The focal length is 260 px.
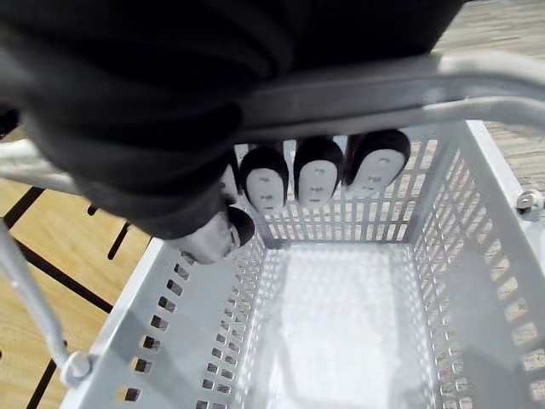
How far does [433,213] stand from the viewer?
259 mm

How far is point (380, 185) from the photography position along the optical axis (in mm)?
96

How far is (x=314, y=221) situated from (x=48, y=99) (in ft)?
1.089

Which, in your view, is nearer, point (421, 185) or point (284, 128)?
point (284, 128)

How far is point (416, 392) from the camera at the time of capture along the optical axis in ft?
0.878

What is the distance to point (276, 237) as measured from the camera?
381mm

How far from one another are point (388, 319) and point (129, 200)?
1.070 ft

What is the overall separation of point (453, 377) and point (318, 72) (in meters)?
0.287

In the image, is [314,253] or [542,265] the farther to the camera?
[314,253]

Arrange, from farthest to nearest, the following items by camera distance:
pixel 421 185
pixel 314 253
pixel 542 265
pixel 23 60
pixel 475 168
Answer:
1. pixel 314 253
2. pixel 421 185
3. pixel 475 168
4. pixel 542 265
5. pixel 23 60

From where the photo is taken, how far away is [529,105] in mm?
61

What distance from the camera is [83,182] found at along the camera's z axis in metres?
0.062

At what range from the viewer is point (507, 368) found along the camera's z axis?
0.142 metres

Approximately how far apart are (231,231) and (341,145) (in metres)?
0.055

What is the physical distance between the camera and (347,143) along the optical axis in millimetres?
91

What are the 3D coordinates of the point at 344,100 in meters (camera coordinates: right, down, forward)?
(0.021, -0.030, 0.068)

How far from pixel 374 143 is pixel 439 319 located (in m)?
0.252

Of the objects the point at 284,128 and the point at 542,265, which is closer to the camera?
the point at 284,128

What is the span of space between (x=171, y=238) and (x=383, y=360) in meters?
0.304

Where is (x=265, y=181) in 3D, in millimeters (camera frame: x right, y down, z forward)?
(0, -11, 87)

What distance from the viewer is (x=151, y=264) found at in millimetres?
190

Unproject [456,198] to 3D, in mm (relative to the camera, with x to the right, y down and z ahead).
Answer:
(156, -13, 210)

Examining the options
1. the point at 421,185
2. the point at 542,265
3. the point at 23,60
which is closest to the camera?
the point at 23,60
